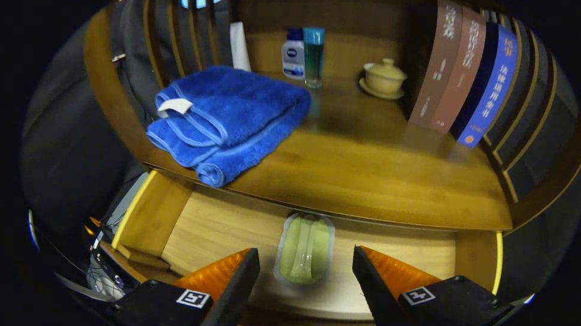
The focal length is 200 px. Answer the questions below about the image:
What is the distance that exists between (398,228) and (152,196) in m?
0.37

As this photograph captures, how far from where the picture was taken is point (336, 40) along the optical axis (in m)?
0.31

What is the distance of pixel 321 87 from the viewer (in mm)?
351

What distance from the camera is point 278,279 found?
216mm

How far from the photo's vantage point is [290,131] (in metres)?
0.25

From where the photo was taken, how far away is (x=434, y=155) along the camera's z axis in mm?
213

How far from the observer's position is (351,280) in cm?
20.6

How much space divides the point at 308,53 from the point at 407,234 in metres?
0.37

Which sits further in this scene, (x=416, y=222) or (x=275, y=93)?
(x=275, y=93)

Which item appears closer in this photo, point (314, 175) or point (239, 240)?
point (314, 175)

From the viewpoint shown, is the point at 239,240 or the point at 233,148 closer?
the point at 233,148

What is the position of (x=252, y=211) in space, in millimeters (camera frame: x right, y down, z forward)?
(-58, 84, 288)

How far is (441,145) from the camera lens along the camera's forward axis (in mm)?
226

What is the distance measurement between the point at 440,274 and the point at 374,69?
40.0 cm

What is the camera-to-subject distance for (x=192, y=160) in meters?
0.20

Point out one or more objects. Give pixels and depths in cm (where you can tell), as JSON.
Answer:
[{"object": "blue-capped glass bottle", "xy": [313, 57]}, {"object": "folded blue towel", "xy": [230, 119], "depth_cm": 18.9}, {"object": "saucer", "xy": [380, 95], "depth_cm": 29.8}, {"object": "countertop", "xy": [373, 164], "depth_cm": 20.8}, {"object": "clear wrapper", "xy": [305, 247]}, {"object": "wooden drawer", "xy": [218, 227], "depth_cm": 27.2}]

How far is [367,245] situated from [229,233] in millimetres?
201

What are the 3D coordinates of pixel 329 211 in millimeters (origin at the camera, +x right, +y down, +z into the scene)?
(35, 51, 173)
